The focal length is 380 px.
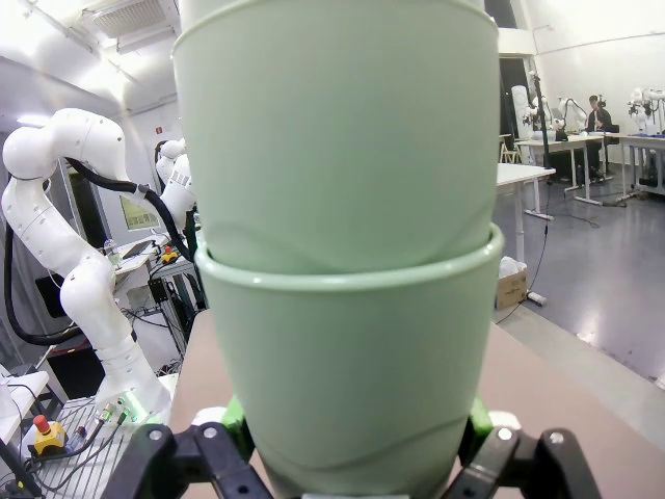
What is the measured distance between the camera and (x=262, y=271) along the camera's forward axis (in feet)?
0.246

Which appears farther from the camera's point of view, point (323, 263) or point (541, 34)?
point (541, 34)

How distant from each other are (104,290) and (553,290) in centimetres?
264.1

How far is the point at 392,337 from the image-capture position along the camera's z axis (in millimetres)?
71

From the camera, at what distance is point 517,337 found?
6.495 feet

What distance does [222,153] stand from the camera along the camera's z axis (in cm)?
6.7

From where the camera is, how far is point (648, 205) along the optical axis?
11.225ft

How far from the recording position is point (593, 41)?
11.153ft

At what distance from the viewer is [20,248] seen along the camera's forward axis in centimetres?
330.9

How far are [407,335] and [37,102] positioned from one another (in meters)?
5.136

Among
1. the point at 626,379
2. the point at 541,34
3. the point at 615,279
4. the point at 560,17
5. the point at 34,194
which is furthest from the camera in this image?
the point at 541,34

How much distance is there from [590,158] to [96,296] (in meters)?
4.861

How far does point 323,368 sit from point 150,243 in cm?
303.6

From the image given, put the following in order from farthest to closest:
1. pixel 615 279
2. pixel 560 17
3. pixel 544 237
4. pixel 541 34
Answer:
pixel 541 34 → pixel 560 17 → pixel 544 237 → pixel 615 279

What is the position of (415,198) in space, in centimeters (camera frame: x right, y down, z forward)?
(1.5, -1.2, 6.5)

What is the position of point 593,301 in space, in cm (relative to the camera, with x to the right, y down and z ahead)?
(173.0, 24.6, 206.2)

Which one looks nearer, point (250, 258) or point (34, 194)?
point (250, 258)

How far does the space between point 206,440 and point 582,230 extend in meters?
4.065

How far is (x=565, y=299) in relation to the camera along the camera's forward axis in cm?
219.3

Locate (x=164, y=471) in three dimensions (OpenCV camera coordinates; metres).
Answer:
(-0.045, 0.056, 0.083)

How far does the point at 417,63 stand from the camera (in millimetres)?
56

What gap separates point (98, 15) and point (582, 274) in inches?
172.68
